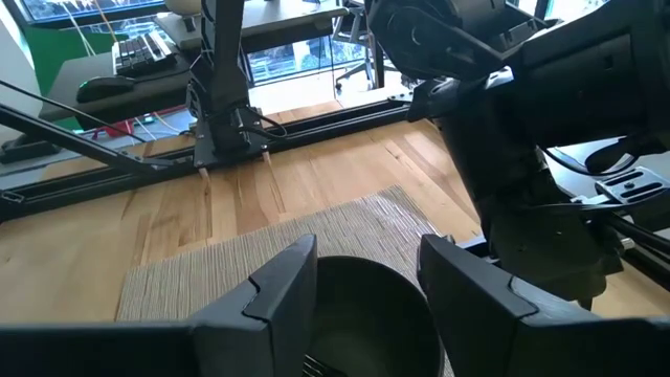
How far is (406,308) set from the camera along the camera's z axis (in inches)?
9.99

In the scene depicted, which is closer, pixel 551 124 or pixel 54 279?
pixel 551 124

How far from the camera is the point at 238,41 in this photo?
0.462 meters

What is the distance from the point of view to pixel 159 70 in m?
0.878

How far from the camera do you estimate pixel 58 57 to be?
2.514 m

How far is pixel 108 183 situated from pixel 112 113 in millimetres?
284

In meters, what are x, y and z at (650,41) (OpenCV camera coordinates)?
(0.136, -0.065, 0.148)

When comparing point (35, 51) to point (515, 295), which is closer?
point (515, 295)

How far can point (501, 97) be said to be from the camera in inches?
7.93

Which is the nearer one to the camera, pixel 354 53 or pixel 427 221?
pixel 427 221

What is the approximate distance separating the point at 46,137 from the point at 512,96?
59.1cm

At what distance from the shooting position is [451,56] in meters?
0.198

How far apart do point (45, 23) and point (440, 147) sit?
337.7cm

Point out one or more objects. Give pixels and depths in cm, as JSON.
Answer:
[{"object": "bowl", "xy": [360, 304], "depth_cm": 28.4}]

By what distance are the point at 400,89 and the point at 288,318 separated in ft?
2.391

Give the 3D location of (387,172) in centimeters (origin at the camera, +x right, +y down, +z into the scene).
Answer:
(7.0, -2.6, 51.7)

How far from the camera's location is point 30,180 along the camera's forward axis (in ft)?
1.880

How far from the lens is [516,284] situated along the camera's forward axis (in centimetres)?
6.9
